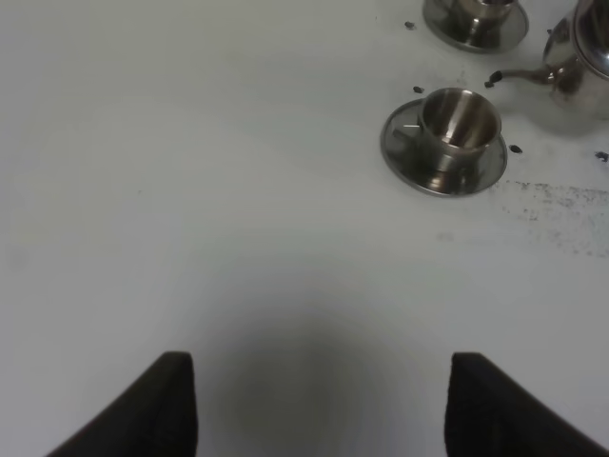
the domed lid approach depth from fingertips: 28.5 centimetres
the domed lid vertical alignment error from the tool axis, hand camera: Up 5.4 centimetres
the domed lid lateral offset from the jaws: Right 17.5 centimetres
